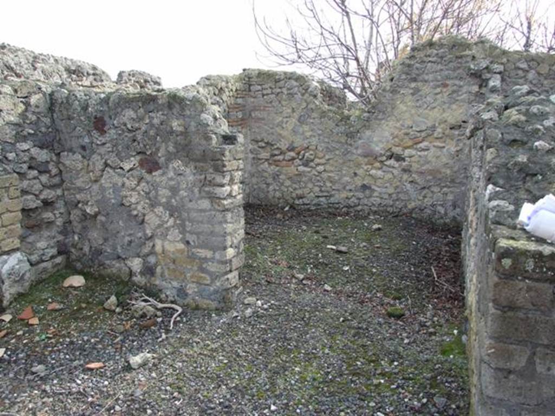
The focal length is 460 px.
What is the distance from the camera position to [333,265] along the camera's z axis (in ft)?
16.0

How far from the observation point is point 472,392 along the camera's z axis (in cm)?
253

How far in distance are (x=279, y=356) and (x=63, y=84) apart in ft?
10.3

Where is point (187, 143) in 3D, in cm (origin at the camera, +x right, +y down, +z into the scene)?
(-75, -53, 380)

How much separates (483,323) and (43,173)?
149 inches

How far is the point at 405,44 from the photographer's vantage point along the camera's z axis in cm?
1116

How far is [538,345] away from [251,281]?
2.88m

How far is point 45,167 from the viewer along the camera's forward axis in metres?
4.17

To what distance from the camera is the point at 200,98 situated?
3732mm

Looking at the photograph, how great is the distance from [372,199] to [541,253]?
5000 mm

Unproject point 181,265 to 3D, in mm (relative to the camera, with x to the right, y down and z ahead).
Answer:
(-832, 497, 3996)

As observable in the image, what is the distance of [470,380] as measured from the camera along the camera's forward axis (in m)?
2.71

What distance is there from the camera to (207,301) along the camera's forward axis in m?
3.95

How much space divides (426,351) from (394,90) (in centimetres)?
400

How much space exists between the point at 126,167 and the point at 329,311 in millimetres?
2165

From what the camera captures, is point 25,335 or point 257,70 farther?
point 257,70

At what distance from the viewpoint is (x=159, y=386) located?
302 cm

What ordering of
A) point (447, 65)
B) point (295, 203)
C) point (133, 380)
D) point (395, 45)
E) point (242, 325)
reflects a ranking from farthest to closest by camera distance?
1. point (395, 45)
2. point (295, 203)
3. point (447, 65)
4. point (242, 325)
5. point (133, 380)

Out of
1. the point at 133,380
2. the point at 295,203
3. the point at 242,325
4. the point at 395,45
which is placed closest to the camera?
the point at 133,380

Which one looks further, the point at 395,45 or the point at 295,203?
the point at 395,45

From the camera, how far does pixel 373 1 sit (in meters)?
10.6

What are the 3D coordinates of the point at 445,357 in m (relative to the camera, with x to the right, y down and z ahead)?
(1.17, 1.04, 3.20)

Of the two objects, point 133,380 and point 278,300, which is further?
point 278,300
